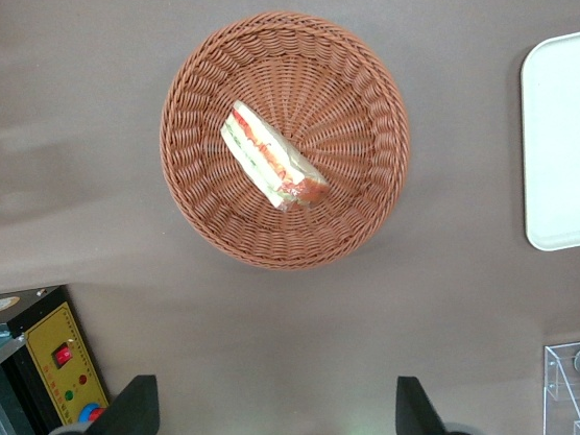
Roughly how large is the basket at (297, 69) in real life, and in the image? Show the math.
True size ≈ 29.1 cm
Edges: (194, 51), (375, 232)
Apparent size = √((375 − 194)² + (232 − 51)²) = 256 px
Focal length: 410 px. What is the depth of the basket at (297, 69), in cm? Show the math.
Distance from the camera = focal length × true size ÷ apparent size = 410 × 29.1 ÷ 256 = 46.6 cm
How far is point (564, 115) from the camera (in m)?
0.50
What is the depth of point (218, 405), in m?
0.66
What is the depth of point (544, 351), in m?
0.61
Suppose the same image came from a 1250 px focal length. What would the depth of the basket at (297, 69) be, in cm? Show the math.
Distance from the camera = focal length × true size ÷ apparent size = 1250 × 29.1 ÷ 256 = 142.1 cm
